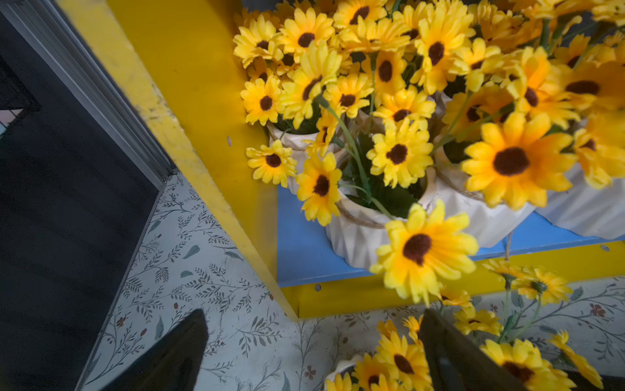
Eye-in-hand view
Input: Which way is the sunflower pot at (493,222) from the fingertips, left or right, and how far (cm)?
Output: About 13.9cm to the right, I think.
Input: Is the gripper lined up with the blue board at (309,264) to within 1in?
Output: nope
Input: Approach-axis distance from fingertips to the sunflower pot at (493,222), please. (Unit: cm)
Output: 7.9cm more.
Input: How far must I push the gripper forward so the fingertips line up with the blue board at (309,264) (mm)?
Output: Roughly 101mm.
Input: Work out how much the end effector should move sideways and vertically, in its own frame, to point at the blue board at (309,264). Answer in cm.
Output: Shift 0.3cm to the left and 6.5cm down.
